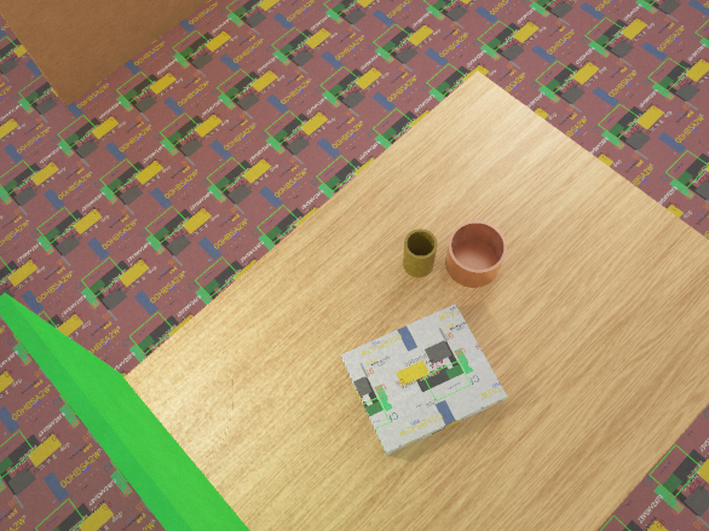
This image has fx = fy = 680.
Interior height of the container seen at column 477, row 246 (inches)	2.6
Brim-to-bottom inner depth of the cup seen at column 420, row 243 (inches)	3.2
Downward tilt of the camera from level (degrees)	67
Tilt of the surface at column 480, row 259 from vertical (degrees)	90
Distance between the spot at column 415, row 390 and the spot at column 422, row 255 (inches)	9.8
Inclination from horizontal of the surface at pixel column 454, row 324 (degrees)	0
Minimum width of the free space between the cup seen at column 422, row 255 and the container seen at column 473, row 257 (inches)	0.8
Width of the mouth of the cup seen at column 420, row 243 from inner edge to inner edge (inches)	1.8
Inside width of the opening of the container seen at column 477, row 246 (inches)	3.4
